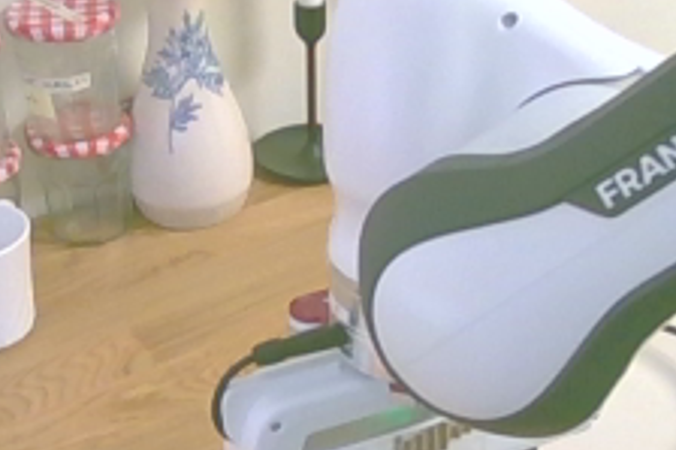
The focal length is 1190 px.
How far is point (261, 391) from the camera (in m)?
0.534
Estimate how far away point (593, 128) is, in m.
0.339
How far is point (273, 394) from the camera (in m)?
0.530
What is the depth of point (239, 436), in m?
0.540
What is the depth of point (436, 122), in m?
0.456
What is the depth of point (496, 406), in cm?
38.2
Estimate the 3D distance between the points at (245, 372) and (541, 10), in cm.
19.9
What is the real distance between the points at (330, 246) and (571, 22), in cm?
14.2
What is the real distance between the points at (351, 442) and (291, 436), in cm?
3.3
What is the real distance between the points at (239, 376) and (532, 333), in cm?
19.5
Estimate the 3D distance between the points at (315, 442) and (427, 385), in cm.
16.2
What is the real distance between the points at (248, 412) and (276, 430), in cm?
1.5
